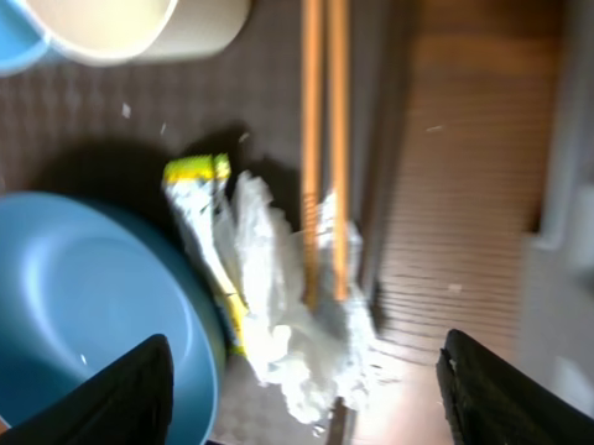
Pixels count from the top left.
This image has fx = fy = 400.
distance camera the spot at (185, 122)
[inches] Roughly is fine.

~9 in

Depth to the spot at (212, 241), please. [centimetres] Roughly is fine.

~22 cm

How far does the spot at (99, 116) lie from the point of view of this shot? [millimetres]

~253 mm

